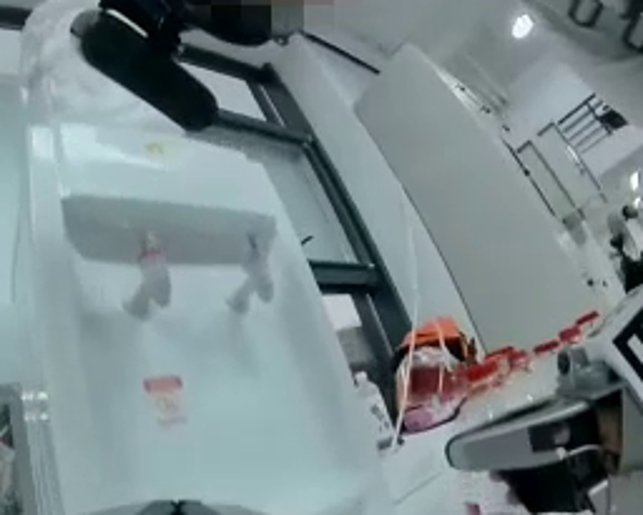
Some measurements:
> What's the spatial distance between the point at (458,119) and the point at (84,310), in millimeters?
Just about 1768 mm.
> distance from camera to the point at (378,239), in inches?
Close to 74.1 in.
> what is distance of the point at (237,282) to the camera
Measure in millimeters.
Close to 391 mm.
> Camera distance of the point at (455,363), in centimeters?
Close to 141.7 cm.
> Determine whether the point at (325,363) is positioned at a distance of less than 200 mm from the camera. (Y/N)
N
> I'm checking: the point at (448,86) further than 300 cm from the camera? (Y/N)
N
